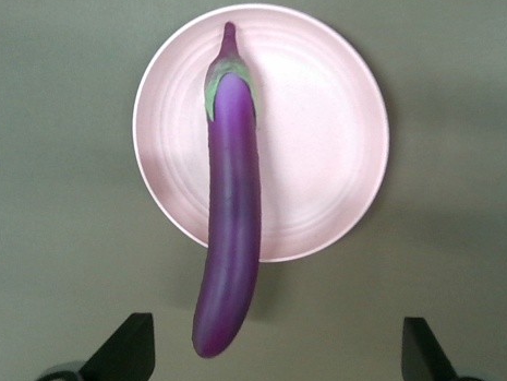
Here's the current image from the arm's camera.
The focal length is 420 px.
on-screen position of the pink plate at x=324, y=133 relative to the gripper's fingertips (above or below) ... Above.
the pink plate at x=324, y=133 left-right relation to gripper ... Right.
